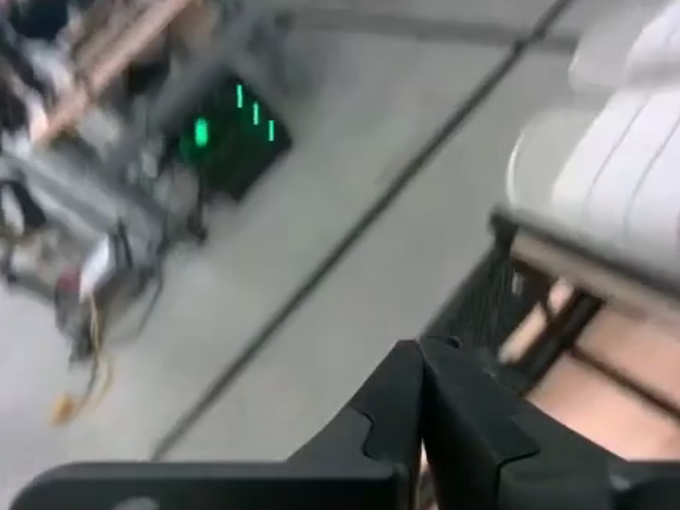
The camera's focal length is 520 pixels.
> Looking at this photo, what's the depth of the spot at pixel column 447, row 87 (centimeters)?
223
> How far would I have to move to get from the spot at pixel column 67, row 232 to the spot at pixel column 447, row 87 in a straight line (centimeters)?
236
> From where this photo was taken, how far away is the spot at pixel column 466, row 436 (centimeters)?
7
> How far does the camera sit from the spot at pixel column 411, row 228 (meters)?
1.88
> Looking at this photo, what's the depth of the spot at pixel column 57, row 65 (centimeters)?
258
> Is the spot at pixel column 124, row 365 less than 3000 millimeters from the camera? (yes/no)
Yes.
